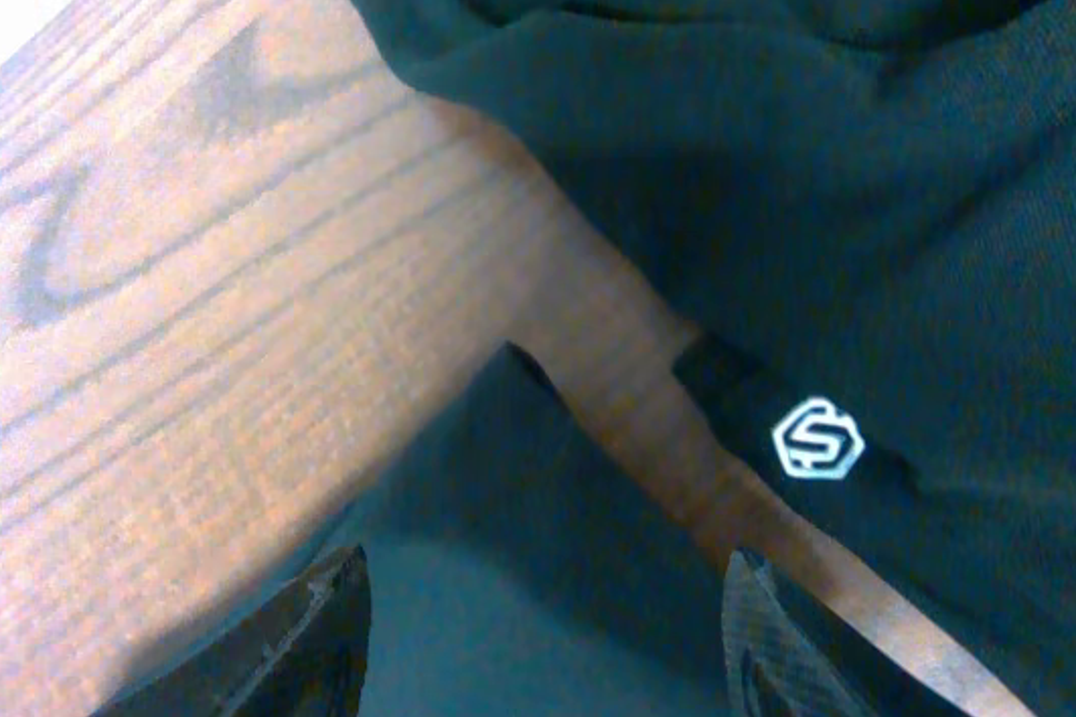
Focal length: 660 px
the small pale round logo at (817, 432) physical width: 1.6cm
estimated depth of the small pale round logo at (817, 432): 12.7cm
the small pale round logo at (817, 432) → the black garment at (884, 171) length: 5.0cm
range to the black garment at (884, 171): 11.9cm
